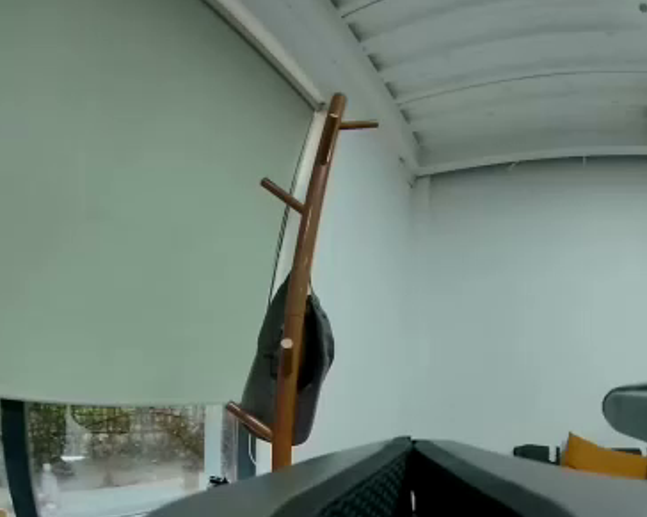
the stand at 295,283 z-depth: 0.46 m.
which farther point 447,121 vs point 271,71: Point 447,121.
distance from camera to point 463,404: 1.43 m.
which nearer point 372,288 vs point 397,228: Point 372,288.
point 519,315 range from camera: 1.41 m.
d(point 447,121, the stand at 295,283): 1.98 m.
measured depth of point 608,462: 0.65 m.
